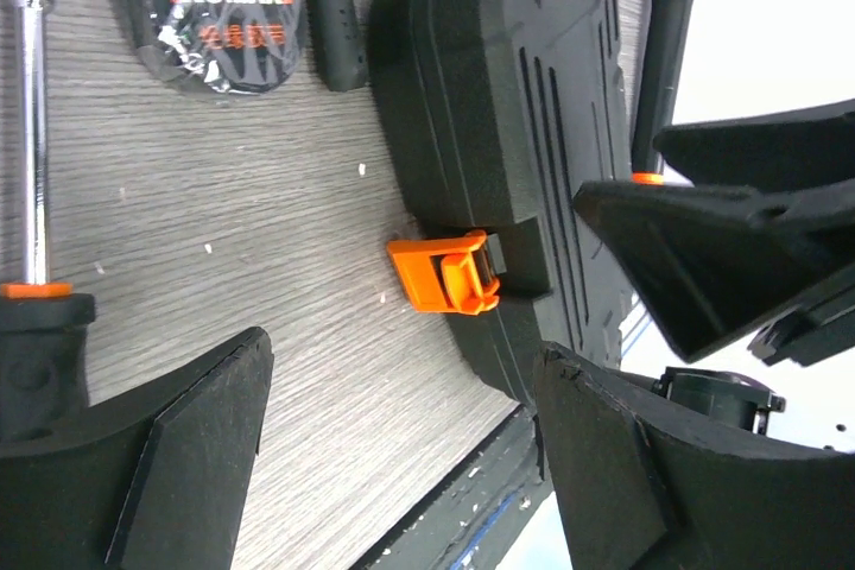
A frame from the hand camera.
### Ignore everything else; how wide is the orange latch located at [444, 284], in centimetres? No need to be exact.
Probably around 4cm.

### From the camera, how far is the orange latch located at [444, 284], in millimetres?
Looks like 240mm.

